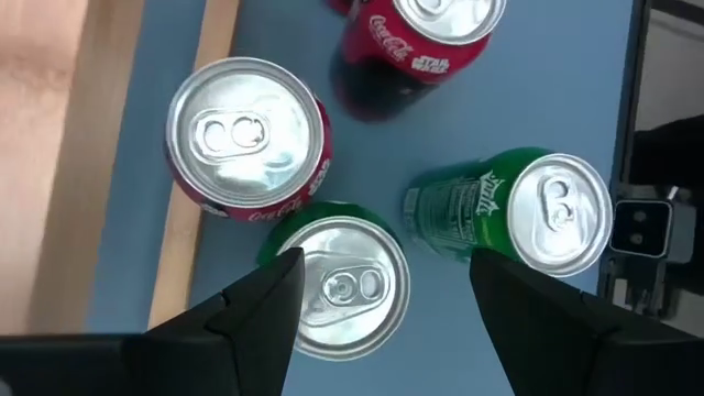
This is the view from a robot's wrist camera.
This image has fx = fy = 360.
From the camera's view, is my hand to the left of the red cola can at pixel 414,40? Yes or no? -> Yes.
What direction should the gripper shift laterally to get closer to the green Sprite can at pixel 519,204? -> Right.
As seen in the frame, should the red cola can at pixel 414,40 be carried up or down to reach the green Sprite can at pixel 519,204? -> Down.
